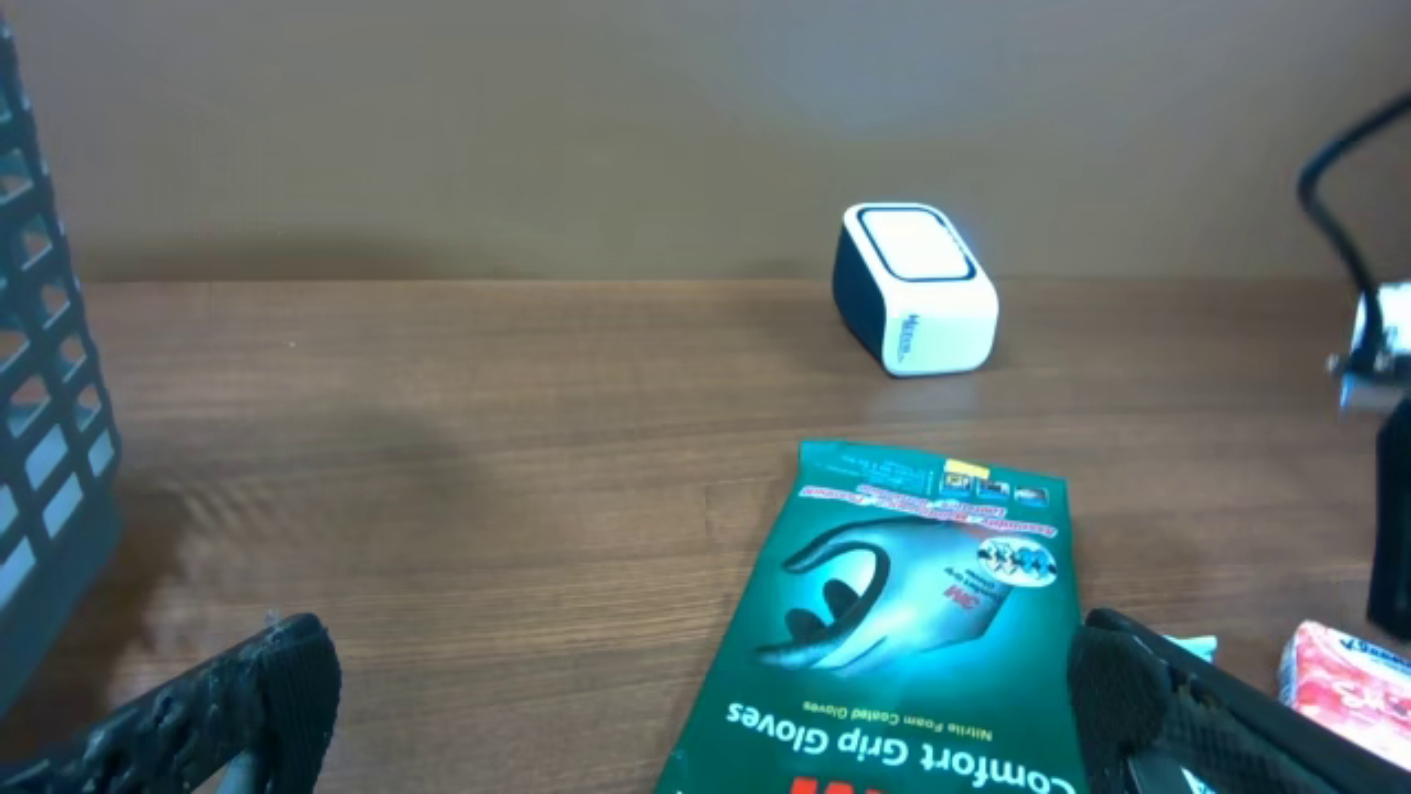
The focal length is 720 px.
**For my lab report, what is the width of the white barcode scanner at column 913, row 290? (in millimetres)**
approximately 114 millimetres

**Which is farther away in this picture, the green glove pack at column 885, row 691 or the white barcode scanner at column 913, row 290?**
the white barcode scanner

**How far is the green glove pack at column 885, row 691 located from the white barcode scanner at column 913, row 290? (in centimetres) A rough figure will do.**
approximately 29 centimetres

